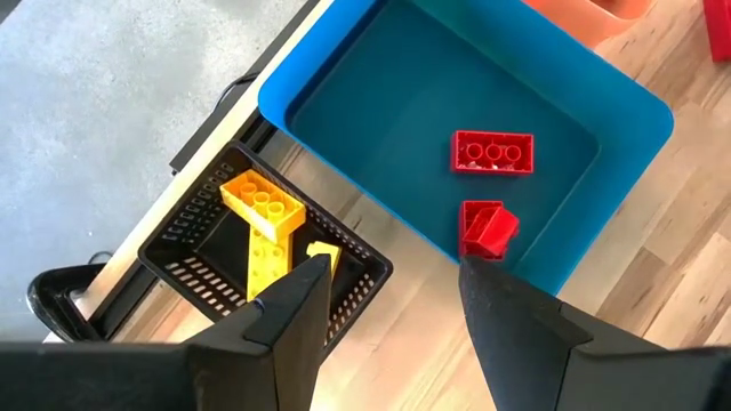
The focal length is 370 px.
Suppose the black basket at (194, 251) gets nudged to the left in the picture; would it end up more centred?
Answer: No.
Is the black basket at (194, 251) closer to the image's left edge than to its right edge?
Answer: Yes.
